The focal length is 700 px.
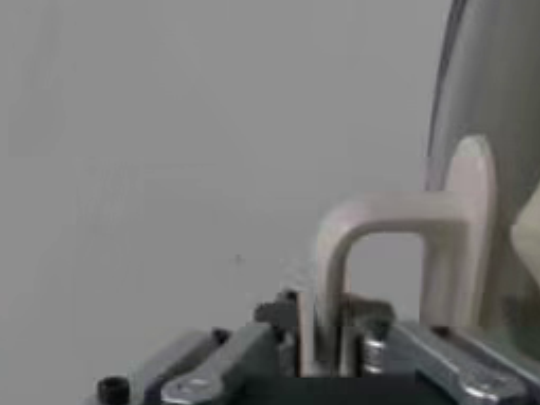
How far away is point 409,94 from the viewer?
0.485 meters

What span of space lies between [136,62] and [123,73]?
12mm

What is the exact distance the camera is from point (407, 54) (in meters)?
0.480

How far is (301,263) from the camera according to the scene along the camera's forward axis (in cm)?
51.6

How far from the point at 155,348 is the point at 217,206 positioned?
0.389 feet

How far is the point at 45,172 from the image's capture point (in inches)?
20.29

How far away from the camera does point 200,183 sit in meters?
0.508

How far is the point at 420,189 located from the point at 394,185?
18 millimetres

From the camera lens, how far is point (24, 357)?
542 millimetres

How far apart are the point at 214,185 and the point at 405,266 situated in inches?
5.97

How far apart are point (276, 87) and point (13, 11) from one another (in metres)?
0.197

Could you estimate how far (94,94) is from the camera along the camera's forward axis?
501 millimetres

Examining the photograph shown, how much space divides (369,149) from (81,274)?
232 mm

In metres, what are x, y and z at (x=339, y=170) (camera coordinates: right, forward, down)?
(0.050, 0.501, -0.023)

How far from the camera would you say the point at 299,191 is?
1.658 feet

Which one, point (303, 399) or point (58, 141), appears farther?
point (58, 141)

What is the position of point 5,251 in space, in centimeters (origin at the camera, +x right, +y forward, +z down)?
(-19.8, 52.9, 3.6)

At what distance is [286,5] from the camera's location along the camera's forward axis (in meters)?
0.478

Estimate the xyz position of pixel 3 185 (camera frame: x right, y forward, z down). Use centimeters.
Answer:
(-19.8, 52.1, -1.3)
